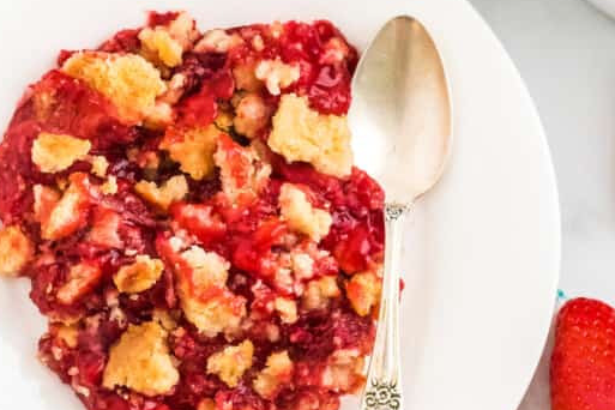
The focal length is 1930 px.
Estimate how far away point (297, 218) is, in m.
0.572
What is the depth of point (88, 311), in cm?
57.2
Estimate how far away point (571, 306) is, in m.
0.584
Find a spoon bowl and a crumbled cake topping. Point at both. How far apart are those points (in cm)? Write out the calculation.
Spoon bowl: pixel (402, 112), depth ≈ 58.5 cm
Crumbled cake topping: pixel (119, 82), depth ≈ 58.0 cm
Offset in the image plane ≈ 8.6 cm
Depth offset = 58.5 − 58.0 = 0.5 cm
Distance = √(offset in the image plane² + depth offset²) = √(8.6² + 0.5²) = 8.6 cm
